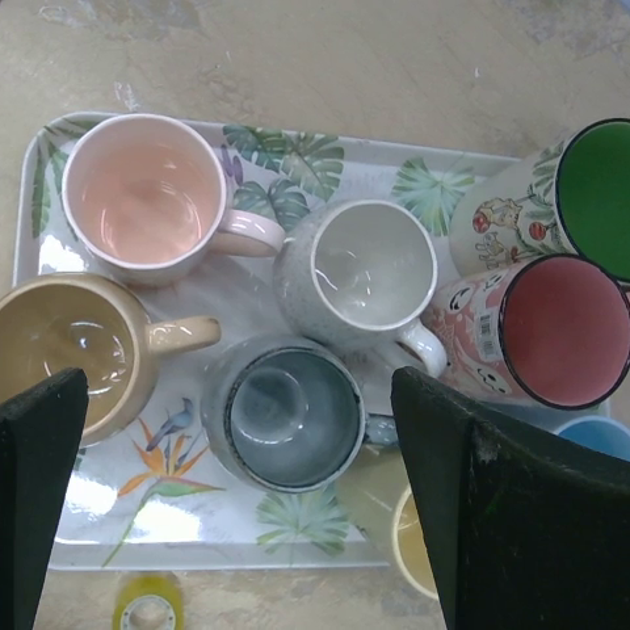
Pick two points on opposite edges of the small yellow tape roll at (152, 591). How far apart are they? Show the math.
True span ≈ 4.3 cm
Edges: (117, 601), (181, 601)
Span in the image = 181 − 117 = 64 px
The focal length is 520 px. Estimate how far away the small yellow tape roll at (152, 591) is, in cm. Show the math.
Depth = focal length × true span / span in the image = 520 × 4.3 / 64 = 34.9 cm
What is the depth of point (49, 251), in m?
0.355
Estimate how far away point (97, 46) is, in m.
0.374
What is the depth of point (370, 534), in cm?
31.2
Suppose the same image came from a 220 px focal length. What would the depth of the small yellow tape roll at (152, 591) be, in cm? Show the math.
Depth = focal length × true span / span in the image = 220 × 4.3 / 64 = 14.8 cm
